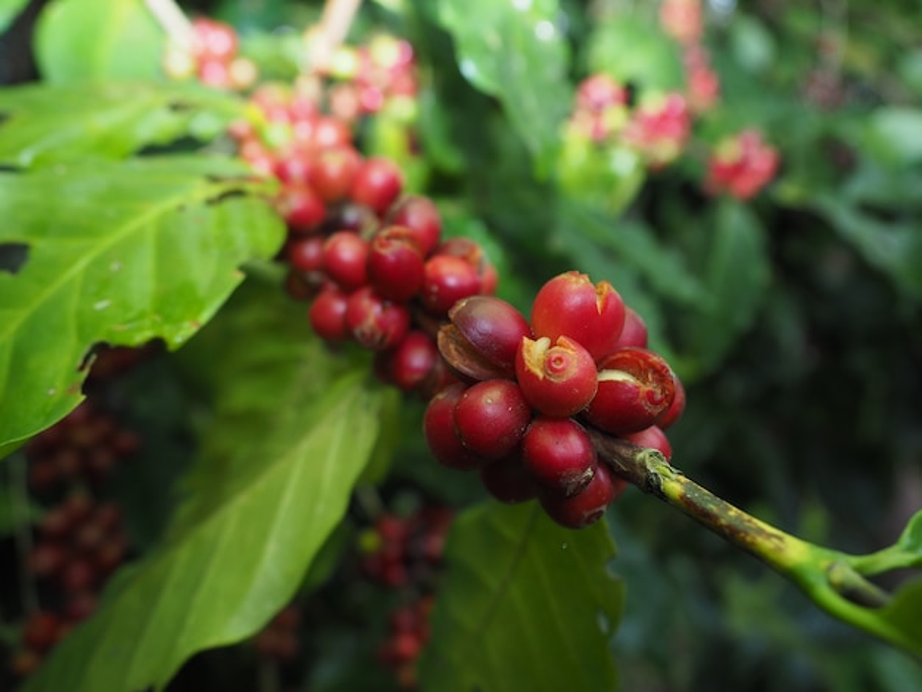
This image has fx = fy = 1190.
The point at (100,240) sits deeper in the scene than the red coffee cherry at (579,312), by 4.4 cm.
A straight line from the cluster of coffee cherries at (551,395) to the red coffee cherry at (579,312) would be 1.5 cm long.
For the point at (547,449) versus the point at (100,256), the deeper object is the point at (100,256).
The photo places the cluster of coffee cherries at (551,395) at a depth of 17.9 cm.
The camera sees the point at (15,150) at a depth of 24.9 cm.
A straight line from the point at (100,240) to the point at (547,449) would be 10.4 cm long.
